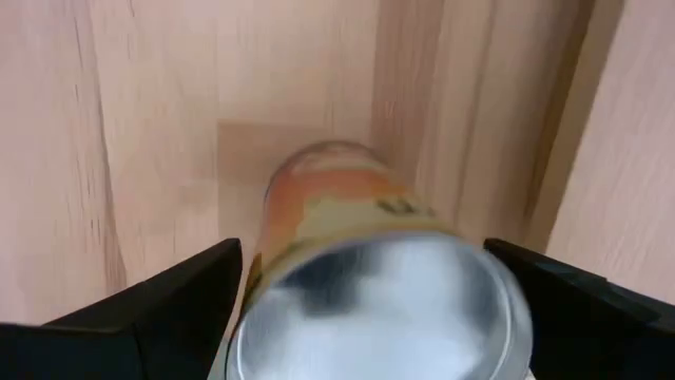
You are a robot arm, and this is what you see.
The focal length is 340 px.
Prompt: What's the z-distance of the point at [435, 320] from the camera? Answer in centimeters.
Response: 7.5 centimeters

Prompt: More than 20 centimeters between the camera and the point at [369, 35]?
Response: no

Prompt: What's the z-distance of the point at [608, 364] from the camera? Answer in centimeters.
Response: 6.5 centimeters

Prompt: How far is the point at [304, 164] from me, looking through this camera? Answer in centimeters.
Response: 13.5 centimeters

